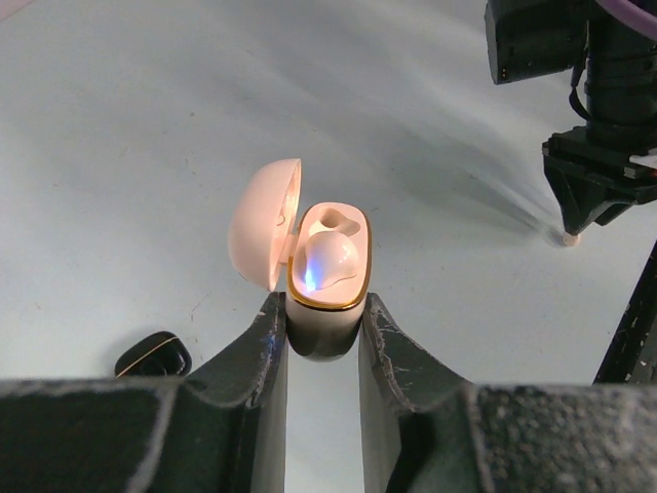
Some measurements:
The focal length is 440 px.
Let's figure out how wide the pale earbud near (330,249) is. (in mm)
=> 13 millimeters.
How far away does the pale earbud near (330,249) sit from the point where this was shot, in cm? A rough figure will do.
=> 11 centimeters.
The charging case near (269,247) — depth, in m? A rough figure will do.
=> 0.12 meters.
